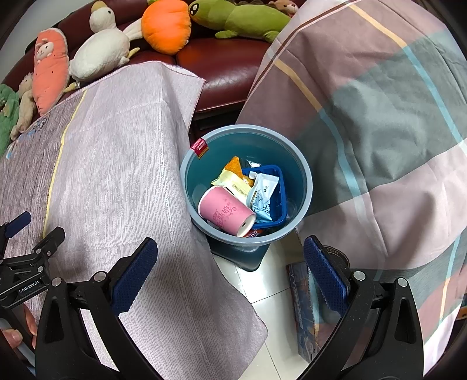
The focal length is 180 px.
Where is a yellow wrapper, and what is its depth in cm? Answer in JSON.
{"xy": [230, 179], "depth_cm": 35.2}
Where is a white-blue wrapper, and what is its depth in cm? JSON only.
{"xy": [262, 192], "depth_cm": 36.0}
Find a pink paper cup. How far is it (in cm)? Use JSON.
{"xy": [226, 210], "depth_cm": 28.9}
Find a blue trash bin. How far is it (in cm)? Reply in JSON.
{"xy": [303, 181], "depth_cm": 30.6}
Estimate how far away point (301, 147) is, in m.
0.331
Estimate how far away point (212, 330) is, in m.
0.152
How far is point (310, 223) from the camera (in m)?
0.338
